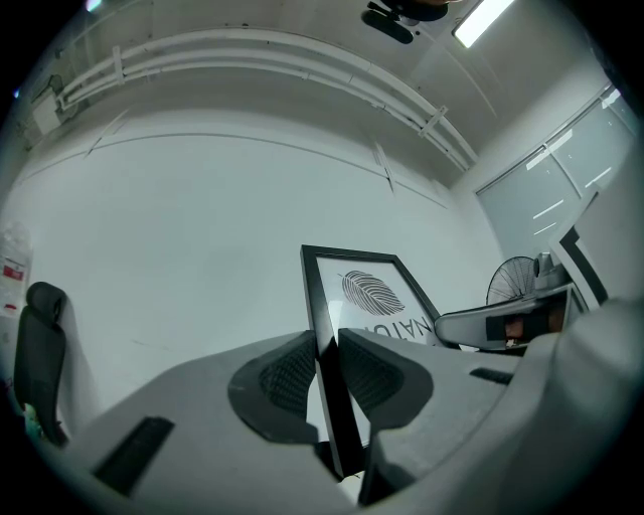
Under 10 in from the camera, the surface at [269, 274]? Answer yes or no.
no
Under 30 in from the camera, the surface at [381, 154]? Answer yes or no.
no
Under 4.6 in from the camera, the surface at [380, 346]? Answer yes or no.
yes
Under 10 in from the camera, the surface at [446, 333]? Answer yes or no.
yes
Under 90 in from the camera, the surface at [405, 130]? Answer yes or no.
yes
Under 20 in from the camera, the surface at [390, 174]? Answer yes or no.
no
